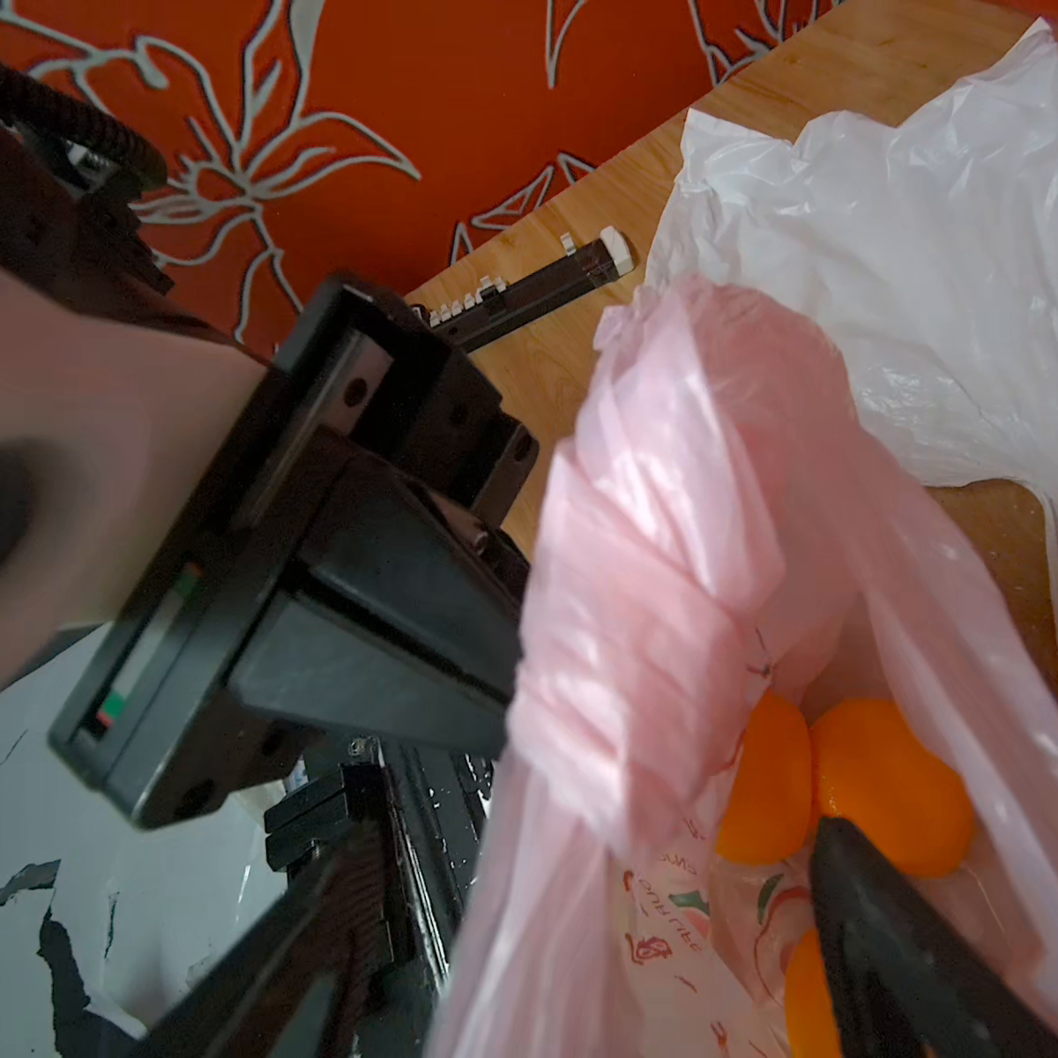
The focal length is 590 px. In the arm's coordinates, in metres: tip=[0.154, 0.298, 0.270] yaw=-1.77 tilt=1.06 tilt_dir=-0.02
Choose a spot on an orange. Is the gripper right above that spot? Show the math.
Orange: pixel (890, 787)
Going straight down, the gripper lands at: (750, 900)
Gap right in the picture ~ 0.071 m
Gap up in the picture ~ 0.039 m
Picture right, in the arm's axes = (cos(yaw), sin(yaw)) = (cos(-1.77), sin(-1.77)) = (-0.198, -0.980)
Picture up, in the arm's axes = (-sin(yaw), cos(yaw)) = (0.980, -0.198)
Move = gap right * picture right + gap up * picture up = 0.071 * (-0.198, -0.980) + 0.039 * (0.980, -0.198) = (0.024, -0.077) m
Goal = tip + move = (0.154, 0.298) + (0.024, -0.077) = (0.178, 0.221) m
Length of the move = sqrt(0.024**2 + (-0.077)**2) = 0.081 m
Lined up (within 0.02 m)? 0.081 >= 0.02, so no
